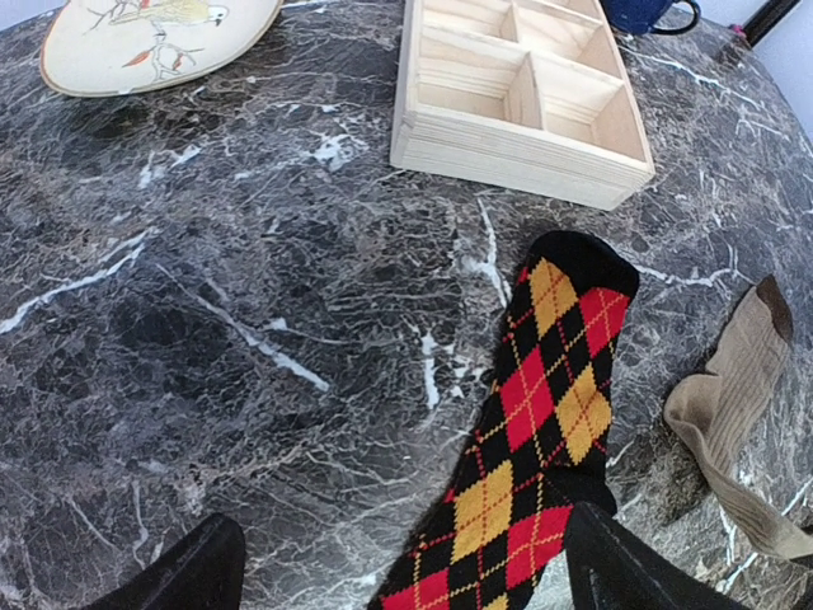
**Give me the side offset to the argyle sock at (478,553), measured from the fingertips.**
4.0 centimeters right, roughly.

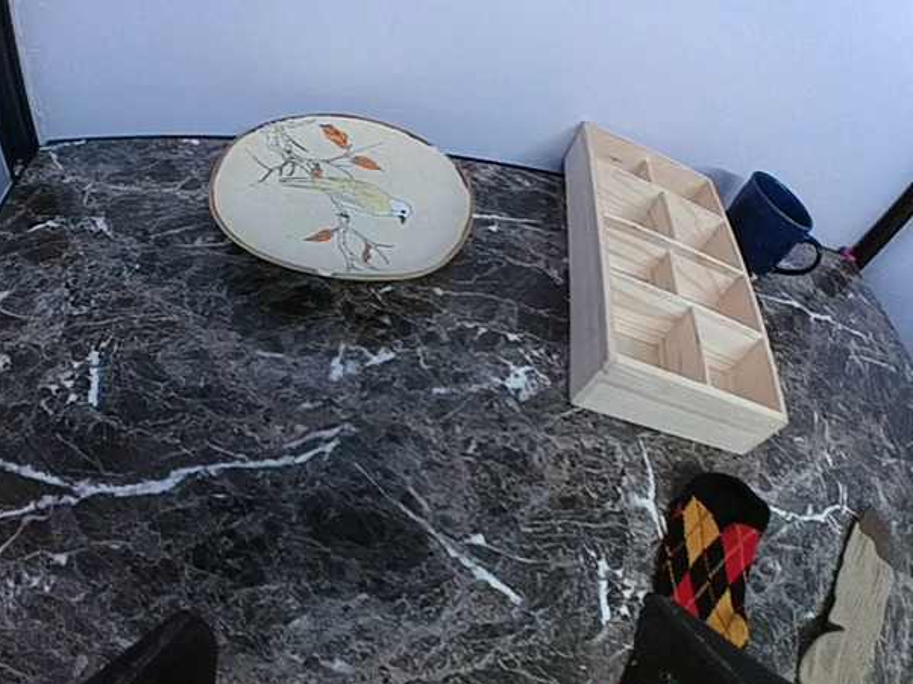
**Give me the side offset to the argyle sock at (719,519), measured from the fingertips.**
20.3 centimeters right, roughly.

